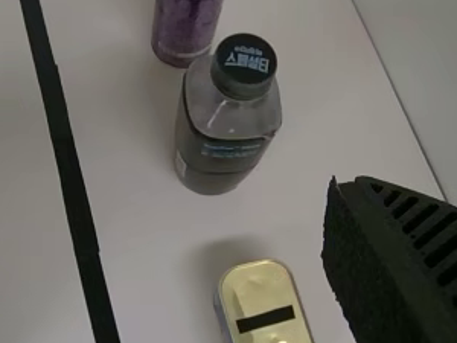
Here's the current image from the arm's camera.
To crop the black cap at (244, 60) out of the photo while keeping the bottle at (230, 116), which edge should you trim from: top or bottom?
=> top
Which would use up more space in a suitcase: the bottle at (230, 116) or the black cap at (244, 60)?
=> the bottle
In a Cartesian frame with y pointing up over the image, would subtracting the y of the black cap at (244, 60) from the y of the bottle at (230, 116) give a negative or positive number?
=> negative
